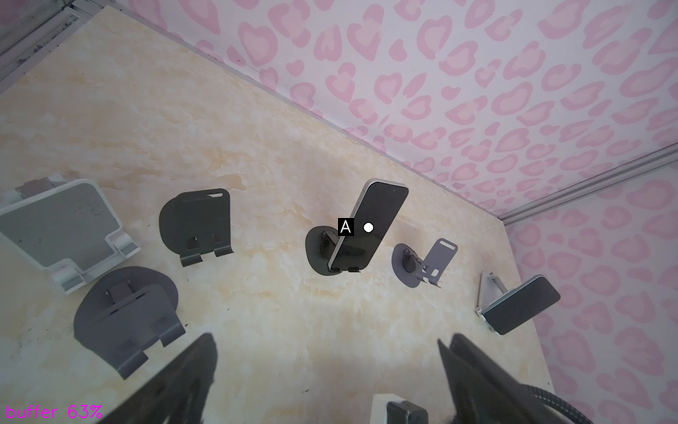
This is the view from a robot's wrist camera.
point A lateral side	right
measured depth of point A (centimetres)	32.7
